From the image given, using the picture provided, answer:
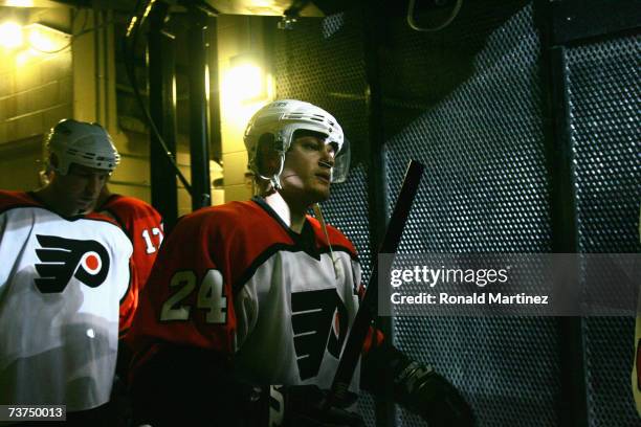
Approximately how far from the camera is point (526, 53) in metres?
3.44

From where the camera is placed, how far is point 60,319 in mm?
3375

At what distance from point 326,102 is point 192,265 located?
2.47m

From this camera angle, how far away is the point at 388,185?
13.0ft

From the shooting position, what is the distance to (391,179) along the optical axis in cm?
396

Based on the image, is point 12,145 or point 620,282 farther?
point 12,145

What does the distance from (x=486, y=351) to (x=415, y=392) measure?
49.7 inches

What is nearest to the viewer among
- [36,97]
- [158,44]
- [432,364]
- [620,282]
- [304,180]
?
[304,180]

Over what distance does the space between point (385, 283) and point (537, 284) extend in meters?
0.95

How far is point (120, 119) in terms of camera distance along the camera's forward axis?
23.7 feet

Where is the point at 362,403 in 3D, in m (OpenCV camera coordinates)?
(0.31, 1.39, 4.00)

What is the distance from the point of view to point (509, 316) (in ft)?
11.2

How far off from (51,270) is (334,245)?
1.88 meters

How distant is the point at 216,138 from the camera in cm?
660

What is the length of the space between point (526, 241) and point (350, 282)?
4.44 feet

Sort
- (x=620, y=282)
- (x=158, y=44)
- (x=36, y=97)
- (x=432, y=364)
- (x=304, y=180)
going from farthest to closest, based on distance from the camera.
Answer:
1. (x=36, y=97)
2. (x=158, y=44)
3. (x=432, y=364)
4. (x=620, y=282)
5. (x=304, y=180)

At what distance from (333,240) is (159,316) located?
0.98 meters

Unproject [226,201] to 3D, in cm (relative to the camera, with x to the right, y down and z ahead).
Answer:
(-84, -11, 493)

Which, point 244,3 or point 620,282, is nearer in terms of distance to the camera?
point 620,282

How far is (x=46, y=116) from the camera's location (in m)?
7.29

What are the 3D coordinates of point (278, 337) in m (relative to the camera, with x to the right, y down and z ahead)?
(-0.17, 0.50, 2.20)

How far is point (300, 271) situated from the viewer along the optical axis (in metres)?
2.35

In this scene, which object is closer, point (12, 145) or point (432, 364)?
point (432, 364)
